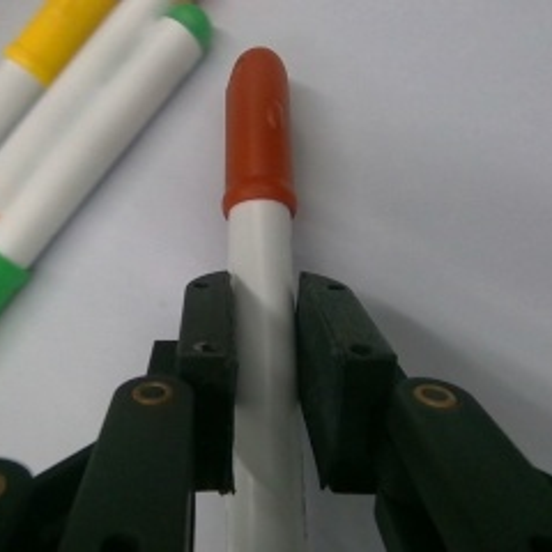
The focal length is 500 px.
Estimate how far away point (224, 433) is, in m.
0.074
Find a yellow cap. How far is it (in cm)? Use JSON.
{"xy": [42, 42], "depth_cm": 14.8}
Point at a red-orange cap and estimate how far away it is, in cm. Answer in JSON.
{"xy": [258, 150], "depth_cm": 10.2}
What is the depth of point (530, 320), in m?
0.116
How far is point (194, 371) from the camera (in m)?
0.072
